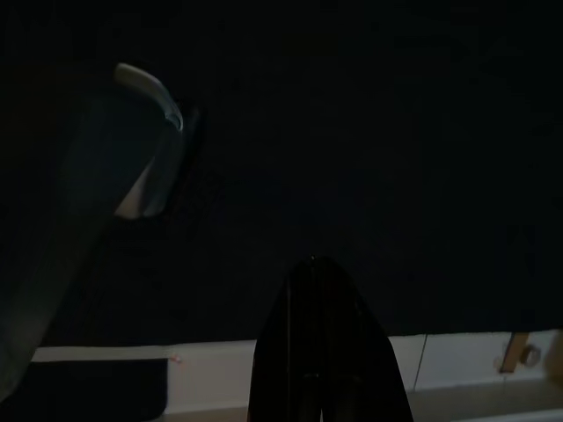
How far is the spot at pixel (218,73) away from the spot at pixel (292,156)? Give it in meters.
around 0.177 m
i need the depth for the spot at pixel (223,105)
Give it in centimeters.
around 56.1 cm
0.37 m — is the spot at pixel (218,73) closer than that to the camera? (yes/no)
no
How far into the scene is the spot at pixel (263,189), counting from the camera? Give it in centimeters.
around 59.9 cm
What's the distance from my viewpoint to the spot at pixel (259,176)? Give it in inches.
around 23.4 in
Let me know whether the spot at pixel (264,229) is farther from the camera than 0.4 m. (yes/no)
yes
